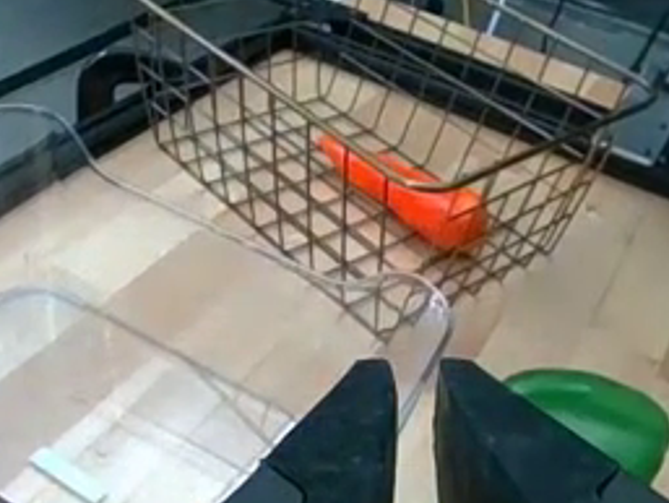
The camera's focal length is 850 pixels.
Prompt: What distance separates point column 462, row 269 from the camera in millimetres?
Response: 532

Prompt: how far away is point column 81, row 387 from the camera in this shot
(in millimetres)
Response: 420

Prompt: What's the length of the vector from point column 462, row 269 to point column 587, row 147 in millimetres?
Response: 207

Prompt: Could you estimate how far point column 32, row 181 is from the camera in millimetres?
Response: 538

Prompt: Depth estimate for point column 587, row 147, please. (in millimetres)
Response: 673

